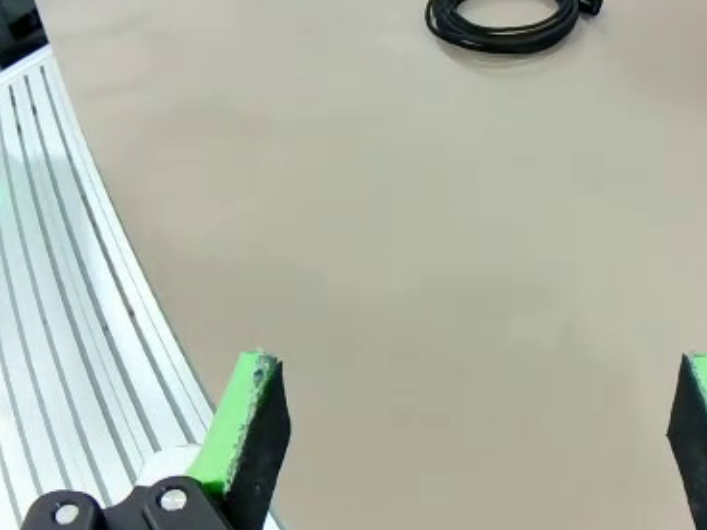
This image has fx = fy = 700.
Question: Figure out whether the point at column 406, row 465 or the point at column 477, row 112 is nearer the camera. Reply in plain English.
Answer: Checking the point at column 477, row 112 against the point at column 406, row 465, the one with less depth is the point at column 406, row 465.

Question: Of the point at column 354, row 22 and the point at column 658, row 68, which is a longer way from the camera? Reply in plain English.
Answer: Looking at the point at column 354, row 22 and the point at column 658, row 68, the one further back is the point at column 354, row 22.

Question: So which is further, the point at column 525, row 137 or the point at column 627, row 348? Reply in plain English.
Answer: From the camera's viewpoint, the farther of the point at column 525, row 137 and the point at column 627, row 348 is the point at column 525, row 137.

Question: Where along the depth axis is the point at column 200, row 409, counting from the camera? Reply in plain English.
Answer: The range from the camera to the point at column 200, row 409 is 56.9 cm.

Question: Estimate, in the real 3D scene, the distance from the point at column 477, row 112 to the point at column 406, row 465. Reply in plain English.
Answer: Between the point at column 477, row 112 and the point at column 406, row 465, the distance is 27.9 cm.

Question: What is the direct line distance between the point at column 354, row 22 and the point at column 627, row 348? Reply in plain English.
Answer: The distance of the point at column 354, row 22 from the point at column 627, row 348 is about 40.7 cm.

